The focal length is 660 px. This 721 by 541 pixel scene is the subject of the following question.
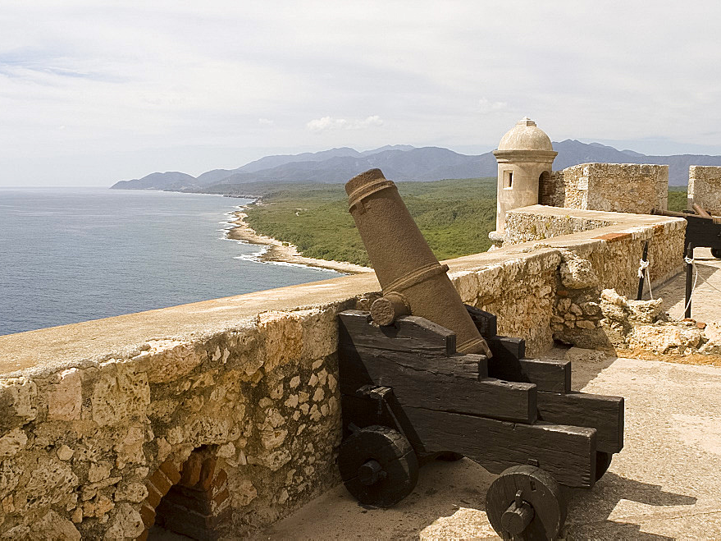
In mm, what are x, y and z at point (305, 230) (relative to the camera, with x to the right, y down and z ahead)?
(-6223, -4555, 74679)

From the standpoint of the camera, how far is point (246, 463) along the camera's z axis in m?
2.93

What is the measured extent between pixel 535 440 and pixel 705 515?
3.08 ft

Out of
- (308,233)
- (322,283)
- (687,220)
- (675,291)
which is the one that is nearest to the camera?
(322,283)

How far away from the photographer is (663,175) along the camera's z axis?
1766cm

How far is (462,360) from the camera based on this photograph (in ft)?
9.88

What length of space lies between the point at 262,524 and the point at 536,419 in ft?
4.35

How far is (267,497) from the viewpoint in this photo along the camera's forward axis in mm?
3027

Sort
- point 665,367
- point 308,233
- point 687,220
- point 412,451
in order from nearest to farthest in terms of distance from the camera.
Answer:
point 412,451 → point 665,367 → point 687,220 → point 308,233

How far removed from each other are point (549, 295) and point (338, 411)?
3.20 metres

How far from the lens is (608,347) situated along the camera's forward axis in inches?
232

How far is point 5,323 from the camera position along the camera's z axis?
40656 mm

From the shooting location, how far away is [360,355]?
3313 mm

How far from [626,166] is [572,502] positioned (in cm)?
1574

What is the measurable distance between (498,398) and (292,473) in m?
1.05

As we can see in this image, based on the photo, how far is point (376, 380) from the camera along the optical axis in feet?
10.8

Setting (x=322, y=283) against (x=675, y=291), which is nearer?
(x=322, y=283)

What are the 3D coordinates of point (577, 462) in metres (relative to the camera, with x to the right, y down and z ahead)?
(0.92, 0.82, 2.78)

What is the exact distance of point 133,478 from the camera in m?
2.44

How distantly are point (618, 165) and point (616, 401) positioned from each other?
15.0m

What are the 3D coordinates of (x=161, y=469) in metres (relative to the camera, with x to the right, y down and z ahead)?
(-0.77, 0.77, 2.58)

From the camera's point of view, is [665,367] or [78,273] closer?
[665,367]

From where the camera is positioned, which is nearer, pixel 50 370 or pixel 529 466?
pixel 50 370
